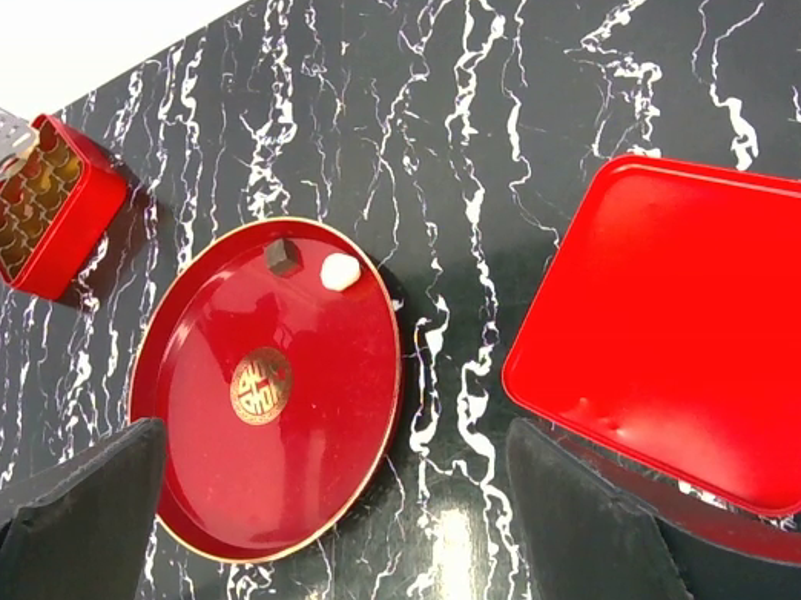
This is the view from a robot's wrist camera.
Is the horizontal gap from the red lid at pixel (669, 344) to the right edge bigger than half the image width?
No

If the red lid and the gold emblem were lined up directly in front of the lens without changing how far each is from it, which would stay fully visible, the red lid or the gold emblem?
The red lid

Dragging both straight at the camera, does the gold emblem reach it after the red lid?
Yes

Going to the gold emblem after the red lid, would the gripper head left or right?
Left

